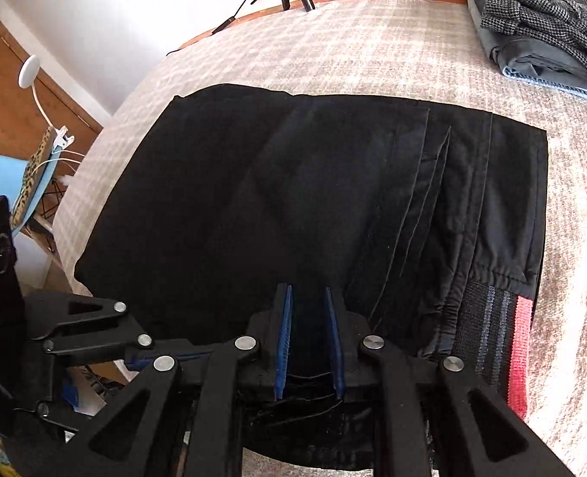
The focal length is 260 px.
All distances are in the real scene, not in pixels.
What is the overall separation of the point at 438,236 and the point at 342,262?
4.9 cm

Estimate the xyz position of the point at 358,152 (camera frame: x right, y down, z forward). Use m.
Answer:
(0.037, -0.050, 0.144)

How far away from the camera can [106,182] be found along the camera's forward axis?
32.0 centimetres

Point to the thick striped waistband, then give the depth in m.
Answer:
(501, 340), 0.082 m

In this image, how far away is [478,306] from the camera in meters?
0.093

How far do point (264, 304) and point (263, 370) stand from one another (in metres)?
0.063

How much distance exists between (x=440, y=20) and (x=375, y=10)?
9.8 centimetres

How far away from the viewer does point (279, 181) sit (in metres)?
0.155

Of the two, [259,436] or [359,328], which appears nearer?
[359,328]

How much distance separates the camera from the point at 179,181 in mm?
201

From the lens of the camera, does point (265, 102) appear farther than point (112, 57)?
No

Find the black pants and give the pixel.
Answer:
[303,195]

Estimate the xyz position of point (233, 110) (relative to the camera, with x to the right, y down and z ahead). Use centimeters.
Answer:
(-5.2, -10.8, 20.2)

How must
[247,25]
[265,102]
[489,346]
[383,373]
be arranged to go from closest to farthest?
[383,373] → [489,346] → [265,102] → [247,25]

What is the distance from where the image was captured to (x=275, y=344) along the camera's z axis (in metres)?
0.080

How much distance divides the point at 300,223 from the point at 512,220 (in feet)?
0.372

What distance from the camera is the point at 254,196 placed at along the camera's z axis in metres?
0.158

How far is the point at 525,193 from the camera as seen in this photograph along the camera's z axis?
0.316 feet

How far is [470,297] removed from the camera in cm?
9.5
